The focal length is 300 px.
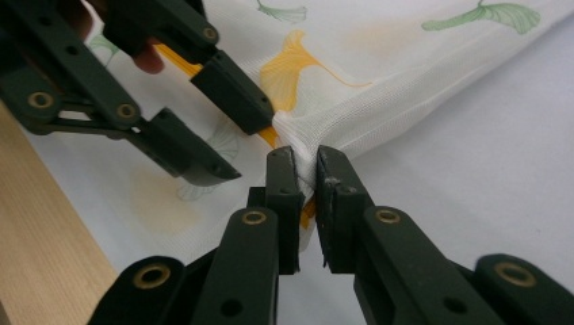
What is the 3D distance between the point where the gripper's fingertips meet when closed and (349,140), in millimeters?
27

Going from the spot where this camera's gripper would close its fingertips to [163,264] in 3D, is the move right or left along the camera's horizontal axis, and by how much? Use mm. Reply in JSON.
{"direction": "left", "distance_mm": 33}

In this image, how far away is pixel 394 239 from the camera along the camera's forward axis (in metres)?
0.062

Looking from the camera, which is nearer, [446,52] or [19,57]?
[19,57]

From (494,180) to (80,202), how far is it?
235 millimetres

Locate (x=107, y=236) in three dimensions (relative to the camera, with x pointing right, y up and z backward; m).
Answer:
(-0.104, -0.043, -0.170)

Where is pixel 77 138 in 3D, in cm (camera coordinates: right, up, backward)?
(-14.4, 1.6, -20.2)

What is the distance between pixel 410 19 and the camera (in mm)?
190

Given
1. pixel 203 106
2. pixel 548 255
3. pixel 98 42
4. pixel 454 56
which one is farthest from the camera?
pixel 98 42

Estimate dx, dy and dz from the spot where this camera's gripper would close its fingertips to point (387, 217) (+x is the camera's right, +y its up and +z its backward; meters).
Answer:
(0.016, -0.007, 0.041)

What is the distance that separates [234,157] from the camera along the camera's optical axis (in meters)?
0.174

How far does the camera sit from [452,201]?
145 millimetres

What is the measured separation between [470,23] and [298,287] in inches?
7.00

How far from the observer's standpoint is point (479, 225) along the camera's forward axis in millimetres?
139

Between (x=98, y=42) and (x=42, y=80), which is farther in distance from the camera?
(x=98, y=42)

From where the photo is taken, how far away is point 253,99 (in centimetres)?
14.4

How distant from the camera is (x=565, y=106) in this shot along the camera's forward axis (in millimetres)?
154

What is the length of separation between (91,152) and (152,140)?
0.360ft

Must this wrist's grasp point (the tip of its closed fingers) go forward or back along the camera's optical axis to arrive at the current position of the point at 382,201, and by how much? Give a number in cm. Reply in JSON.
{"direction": "forward", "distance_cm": 3.8}

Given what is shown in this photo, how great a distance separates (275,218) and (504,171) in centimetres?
13.6

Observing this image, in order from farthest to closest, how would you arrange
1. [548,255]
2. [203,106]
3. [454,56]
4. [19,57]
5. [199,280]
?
[203,106]
[454,56]
[548,255]
[19,57]
[199,280]

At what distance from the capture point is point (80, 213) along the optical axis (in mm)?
179

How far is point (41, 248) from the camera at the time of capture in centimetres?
19.1

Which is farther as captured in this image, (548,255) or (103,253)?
(103,253)

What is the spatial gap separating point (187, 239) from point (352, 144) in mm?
102

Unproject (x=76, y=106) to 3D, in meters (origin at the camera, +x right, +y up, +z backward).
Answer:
(-0.071, 0.019, -0.098)

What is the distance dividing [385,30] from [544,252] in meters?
0.149
